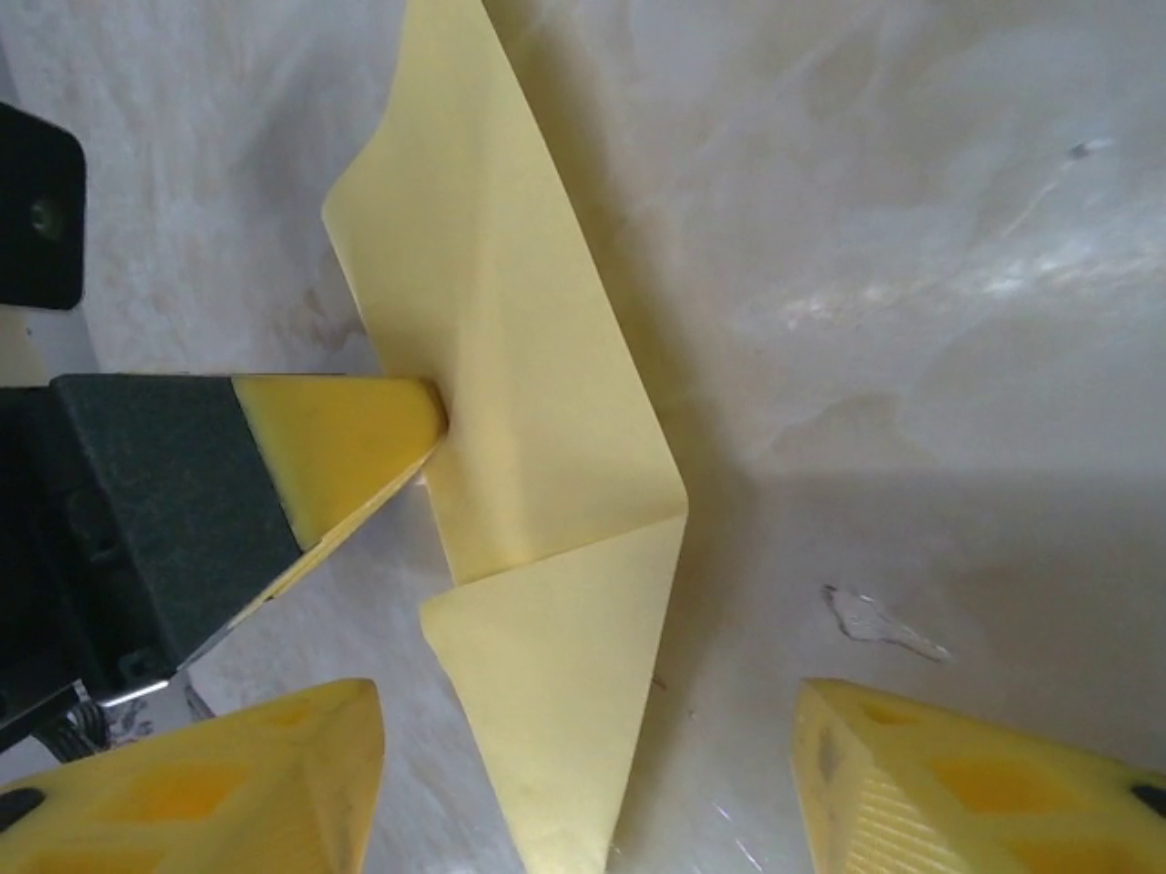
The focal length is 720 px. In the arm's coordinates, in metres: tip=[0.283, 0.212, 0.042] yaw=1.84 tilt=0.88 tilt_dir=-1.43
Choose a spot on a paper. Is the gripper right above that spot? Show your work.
Paper: at (560, 505)
Spot straight below the gripper: (742, 623)
Error right in the image ≈ -0.041 m
Error up in the image ≈ 0.007 m
Image right, in the arm's axes = (cos(yaw), sin(yaw)) = (cos(1.84), sin(1.84)) = (-0.266, 0.964)
Image up, in the arm's axes = (-sin(yaw), cos(yaw)) = (-0.964, -0.266)
Move = error right · image right + error up · image up = -0.041 · (-0.266, 0.964) + 0.007 · (-0.964, -0.266) = (0.004, -0.041) m
New position = tip + move = (0.283, 0.212) + (0.004, -0.041) = (0.287, 0.171) m
Distance to move = √(0.004² + (-0.041)²) = 0.041 m
Lined up (within 0.02 m)? 0.041 ≥ 0.02, so no
